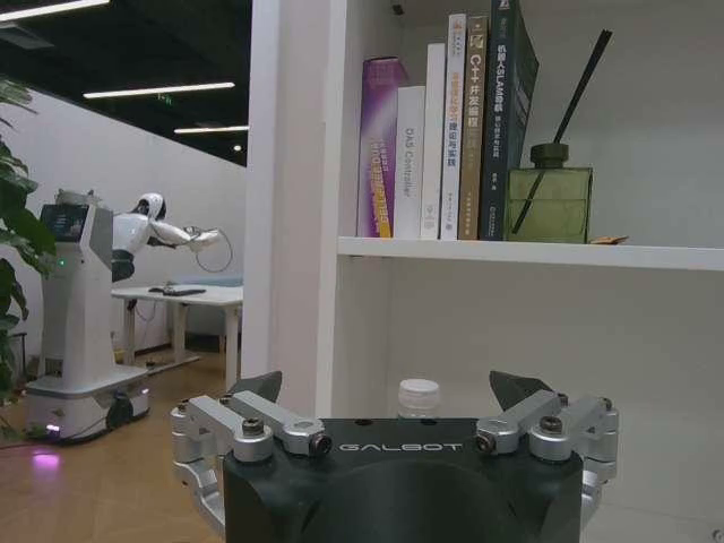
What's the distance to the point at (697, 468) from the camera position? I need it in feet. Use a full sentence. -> The point at (697, 468) appears at a camera distance of 1.9 feet.
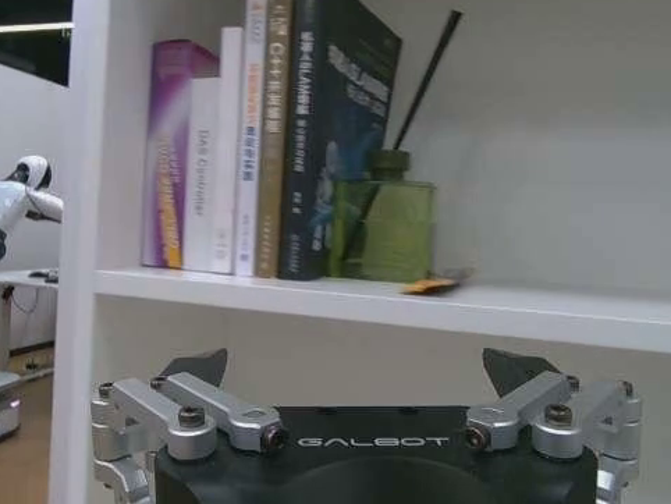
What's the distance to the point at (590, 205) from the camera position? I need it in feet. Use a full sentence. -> The point at (590, 205) appears at a camera distance of 1.8 feet.
